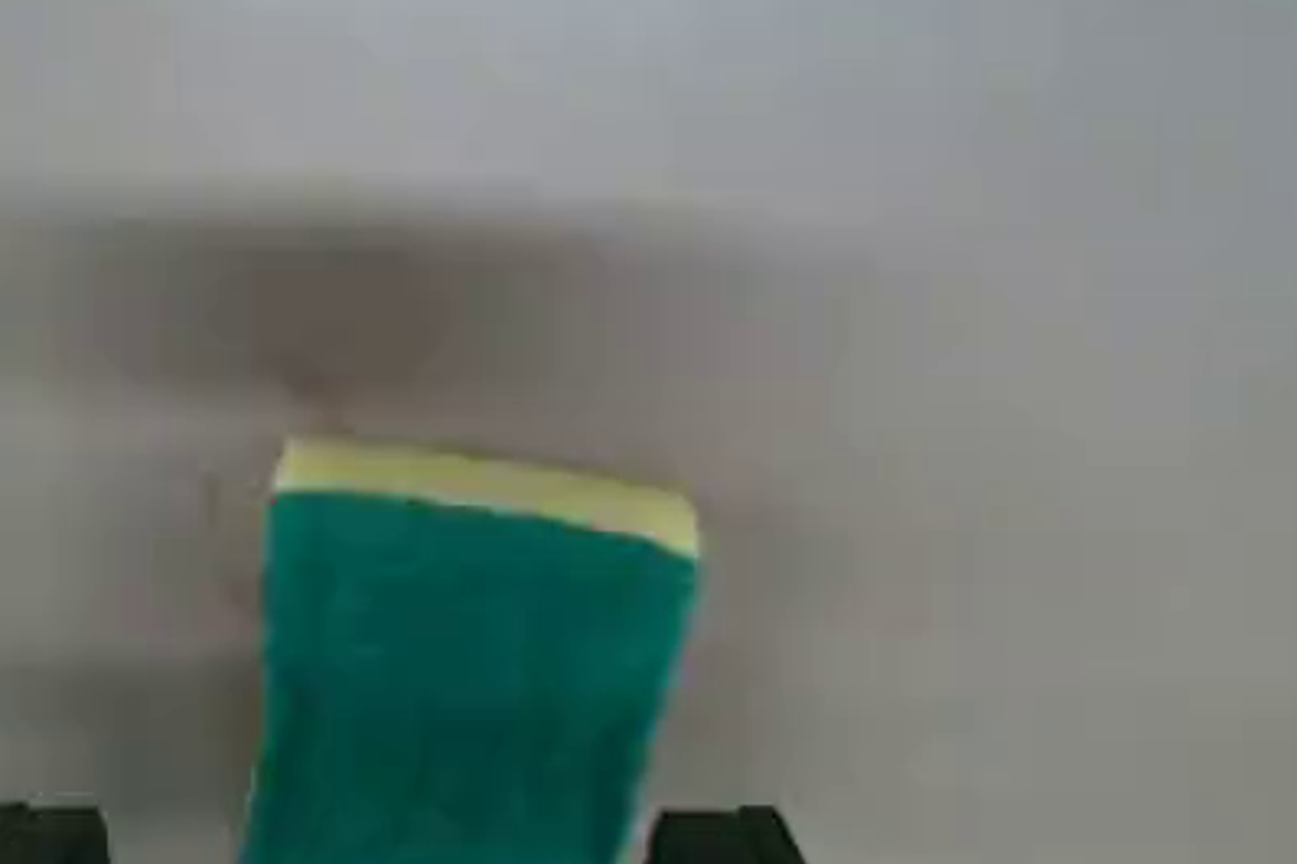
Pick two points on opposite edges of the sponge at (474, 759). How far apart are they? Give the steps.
Physical size ≈ 5.9 cm
Edges: (264, 732), (636, 781)
Size in pixels = sqrt((636 - 264)^2 + (781 - 732)^2) = 375 px
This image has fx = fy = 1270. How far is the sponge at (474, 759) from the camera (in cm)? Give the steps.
Depth = focal length * physical size / size in pixels = 1270 * 5.9 / 375 = 20.0 cm
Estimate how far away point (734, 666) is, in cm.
22.8
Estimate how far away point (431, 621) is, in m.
0.191
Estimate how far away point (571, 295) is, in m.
0.210
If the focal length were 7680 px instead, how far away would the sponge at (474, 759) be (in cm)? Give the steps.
Depth = focal length * physical size / size in pixels = 7680 * 5.9 / 375 = 120.8 cm
